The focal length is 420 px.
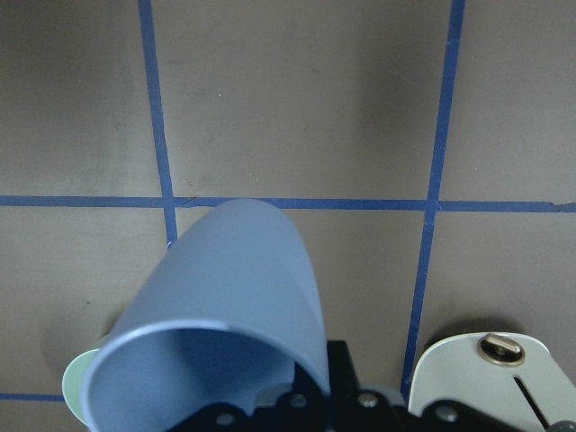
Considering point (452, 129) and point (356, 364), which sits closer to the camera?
point (452, 129)

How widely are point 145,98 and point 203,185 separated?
8.6 centimetres

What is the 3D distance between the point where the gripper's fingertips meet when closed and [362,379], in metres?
0.32

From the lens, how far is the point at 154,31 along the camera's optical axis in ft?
1.07

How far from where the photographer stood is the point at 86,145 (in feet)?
1.18

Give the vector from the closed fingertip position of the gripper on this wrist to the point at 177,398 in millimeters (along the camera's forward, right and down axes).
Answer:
(2, -55, 13)

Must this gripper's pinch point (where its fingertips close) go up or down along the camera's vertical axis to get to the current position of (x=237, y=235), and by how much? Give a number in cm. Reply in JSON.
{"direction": "up", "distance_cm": 5.0}

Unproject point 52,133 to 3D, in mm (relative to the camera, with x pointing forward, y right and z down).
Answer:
(358, -203, -71)

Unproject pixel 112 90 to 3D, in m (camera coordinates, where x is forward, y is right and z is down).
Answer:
(0.343, -0.146, -0.103)

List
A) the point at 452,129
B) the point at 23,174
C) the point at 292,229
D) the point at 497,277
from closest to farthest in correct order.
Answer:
the point at 292,229, the point at 452,129, the point at 23,174, the point at 497,277

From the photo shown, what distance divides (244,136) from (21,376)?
1.227 feet

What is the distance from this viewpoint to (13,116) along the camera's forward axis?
1.157 ft

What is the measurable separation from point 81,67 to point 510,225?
392mm

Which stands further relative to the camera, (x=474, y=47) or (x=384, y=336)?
(x=384, y=336)

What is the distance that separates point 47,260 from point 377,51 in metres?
0.36

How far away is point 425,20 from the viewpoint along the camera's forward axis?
0.32 m

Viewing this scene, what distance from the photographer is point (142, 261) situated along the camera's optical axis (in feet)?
1.32

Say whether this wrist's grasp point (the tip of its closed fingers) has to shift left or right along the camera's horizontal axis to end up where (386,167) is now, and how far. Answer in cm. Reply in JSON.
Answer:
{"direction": "right", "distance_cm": 7.2}

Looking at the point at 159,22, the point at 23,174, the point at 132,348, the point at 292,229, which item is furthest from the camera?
the point at 23,174

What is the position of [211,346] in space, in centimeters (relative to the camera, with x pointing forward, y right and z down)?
(18.7, -3.5, 5.8)

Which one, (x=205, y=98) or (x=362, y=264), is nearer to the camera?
(x=205, y=98)

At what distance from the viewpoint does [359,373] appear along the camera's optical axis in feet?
1.47

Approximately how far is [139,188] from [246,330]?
0.30 m

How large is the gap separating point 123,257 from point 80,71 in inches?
6.69

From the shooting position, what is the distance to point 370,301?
16.27 inches

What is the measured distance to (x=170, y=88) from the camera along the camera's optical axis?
13.43 inches

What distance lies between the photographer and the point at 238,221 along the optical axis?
17.3 centimetres
